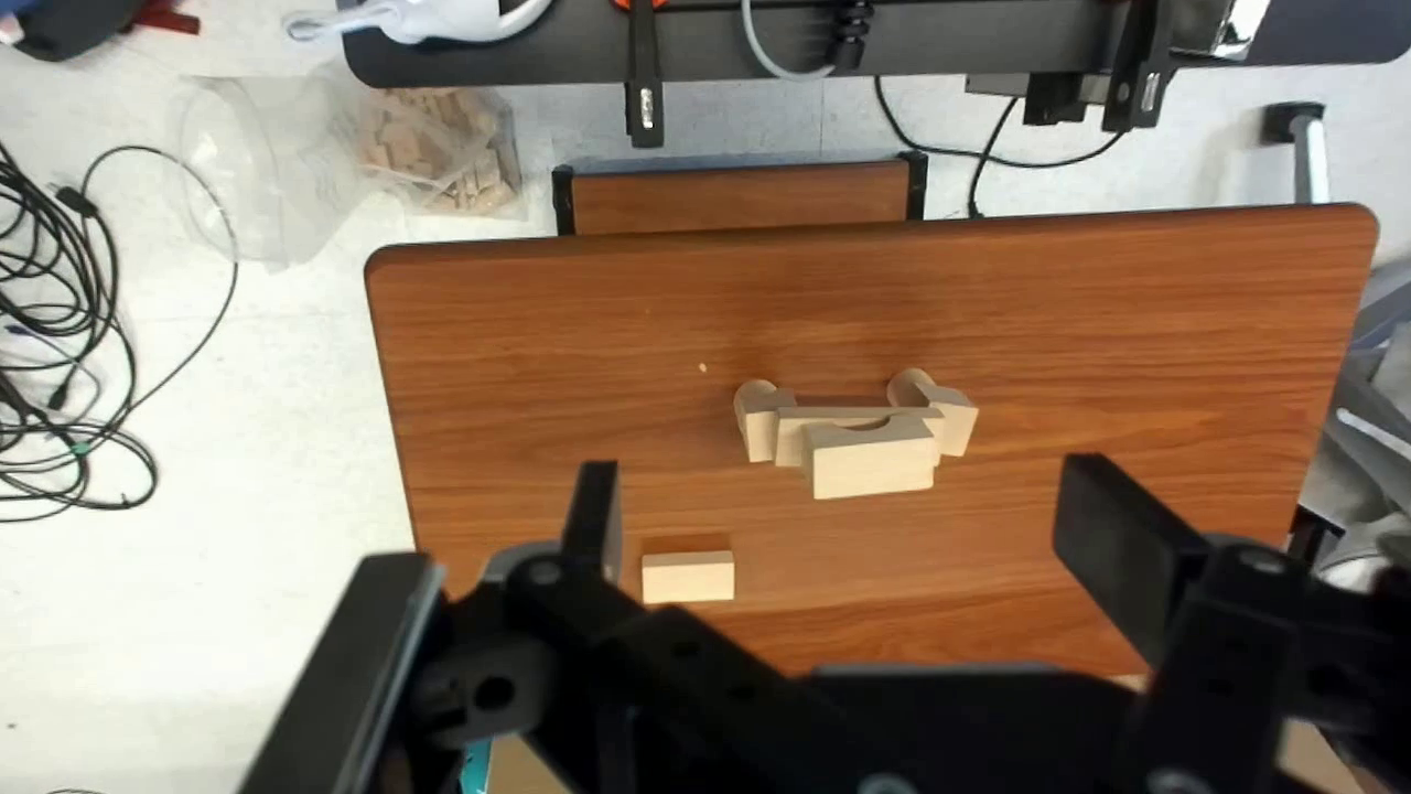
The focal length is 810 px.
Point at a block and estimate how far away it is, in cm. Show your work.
Pixel: (688, 577)
Opposite edges: (642, 579), (733, 575)
Apparent span = √((733 - 642)² + (579 - 575)²) = 91 px
Physical span ≈ 6.3 cm
Depth = focal length · physical span / apparent span = 810 · 6.3 / 91 = 56.1 cm
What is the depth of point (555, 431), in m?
0.524
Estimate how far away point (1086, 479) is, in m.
0.148
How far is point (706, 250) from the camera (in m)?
0.478
